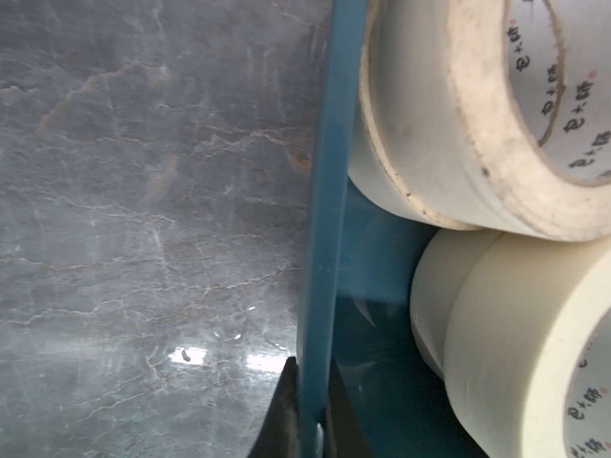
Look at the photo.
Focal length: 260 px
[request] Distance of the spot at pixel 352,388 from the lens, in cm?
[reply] 14.5 cm.
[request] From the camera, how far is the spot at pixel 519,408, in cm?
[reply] 8.1 cm.
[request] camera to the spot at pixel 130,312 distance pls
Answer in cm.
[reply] 13.6 cm.
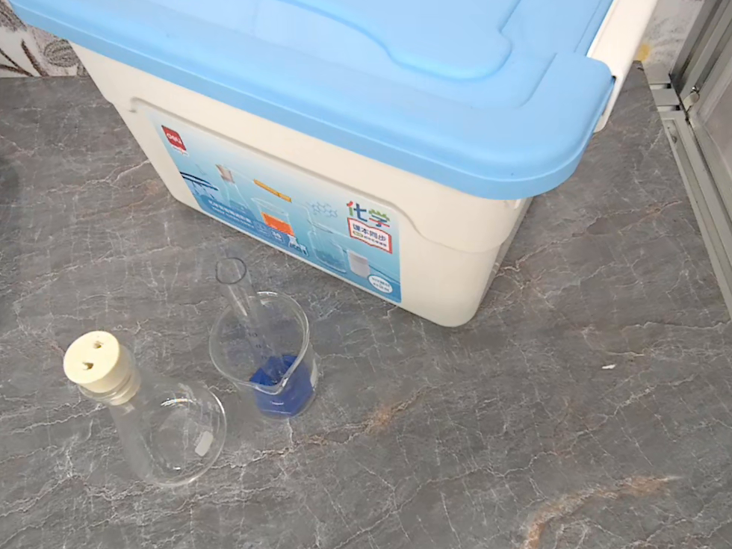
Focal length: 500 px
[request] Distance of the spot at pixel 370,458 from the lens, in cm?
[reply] 31.7 cm.
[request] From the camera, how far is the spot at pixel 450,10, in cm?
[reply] 25.5 cm.
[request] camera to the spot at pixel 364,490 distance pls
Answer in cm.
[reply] 30.6 cm.
